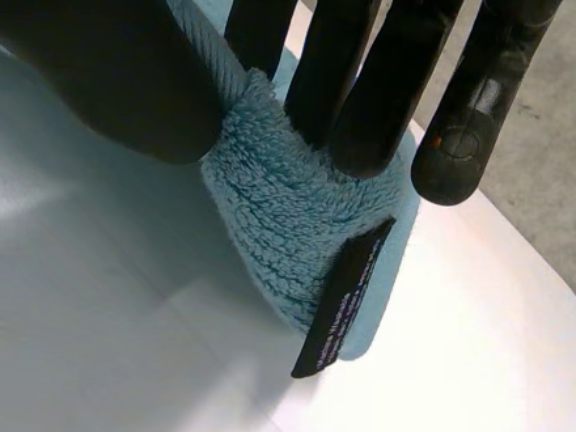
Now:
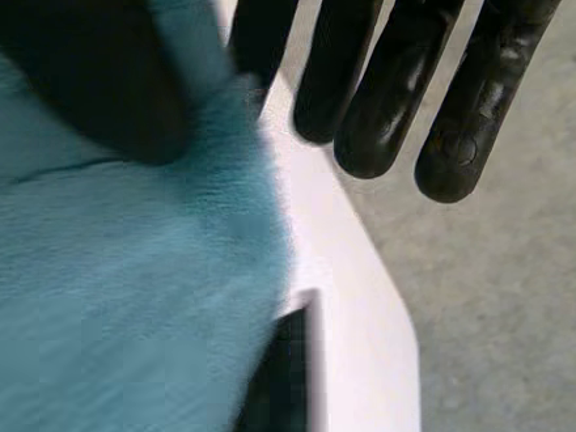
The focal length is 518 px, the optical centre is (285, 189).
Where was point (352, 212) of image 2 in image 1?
[501, 216]
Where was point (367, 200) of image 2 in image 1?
[512, 205]
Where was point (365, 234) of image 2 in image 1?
[517, 232]
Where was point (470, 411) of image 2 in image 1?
out of view
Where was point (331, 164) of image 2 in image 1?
hidden
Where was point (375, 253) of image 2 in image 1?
[529, 245]
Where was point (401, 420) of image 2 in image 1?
out of view
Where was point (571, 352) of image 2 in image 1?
out of view
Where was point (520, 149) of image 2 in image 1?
out of view
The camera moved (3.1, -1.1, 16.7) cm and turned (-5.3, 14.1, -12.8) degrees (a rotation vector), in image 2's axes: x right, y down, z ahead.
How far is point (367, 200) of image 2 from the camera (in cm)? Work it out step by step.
Match in image 1: (512, 205)
Lens distortion: small
With the camera's turn undone = (512, 205) rotated by (5.3, -14.1, 12.8) degrees = (370, 191)
Parallax in y = 191 - 200 = -9 px, too small to triangulate
Depth by eye ≈ 54.6 cm
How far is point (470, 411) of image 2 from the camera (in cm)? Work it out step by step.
Match in image 1: out of view, so can't triangulate
Depth by eye ≈ 59.0 cm
